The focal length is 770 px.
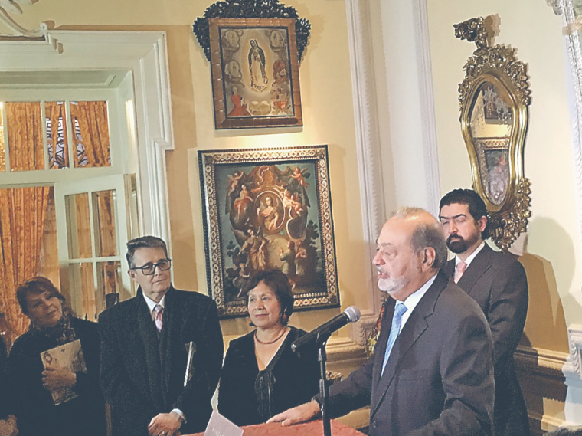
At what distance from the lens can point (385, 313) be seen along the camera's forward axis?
9.55ft

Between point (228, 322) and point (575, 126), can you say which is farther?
point (228, 322)

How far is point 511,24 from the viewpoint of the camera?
3962 mm

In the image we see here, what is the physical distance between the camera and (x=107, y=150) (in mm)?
5166

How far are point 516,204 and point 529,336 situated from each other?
676mm

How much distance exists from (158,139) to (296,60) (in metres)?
1.02

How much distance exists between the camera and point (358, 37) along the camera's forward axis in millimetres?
5038

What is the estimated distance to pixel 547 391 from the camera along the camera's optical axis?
12.7 feet

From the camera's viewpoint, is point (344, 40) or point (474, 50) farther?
point (344, 40)

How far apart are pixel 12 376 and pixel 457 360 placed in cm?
249

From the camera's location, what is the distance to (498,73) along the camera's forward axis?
13.3 ft

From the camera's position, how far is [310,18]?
5.01 metres

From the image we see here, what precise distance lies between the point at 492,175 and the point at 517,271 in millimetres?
762

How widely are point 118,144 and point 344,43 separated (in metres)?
1.62

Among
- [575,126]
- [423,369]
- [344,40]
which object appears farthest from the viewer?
[344,40]

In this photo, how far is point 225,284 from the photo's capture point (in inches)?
186

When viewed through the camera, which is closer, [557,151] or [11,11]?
[557,151]

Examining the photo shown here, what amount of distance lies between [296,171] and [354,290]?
0.86 metres

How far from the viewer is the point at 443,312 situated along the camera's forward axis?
99.6 inches

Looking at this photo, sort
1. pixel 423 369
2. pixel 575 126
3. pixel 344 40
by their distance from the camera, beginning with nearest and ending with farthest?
1. pixel 423 369
2. pixel 575 126
3. pixel 344 40

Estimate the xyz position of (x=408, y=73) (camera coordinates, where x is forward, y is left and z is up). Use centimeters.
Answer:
(491, -75, 92)

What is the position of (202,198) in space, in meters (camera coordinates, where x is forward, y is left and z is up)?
(4.74, 0.54, 0.12)

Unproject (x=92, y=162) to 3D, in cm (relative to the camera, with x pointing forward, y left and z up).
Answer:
(516, 133, 37)
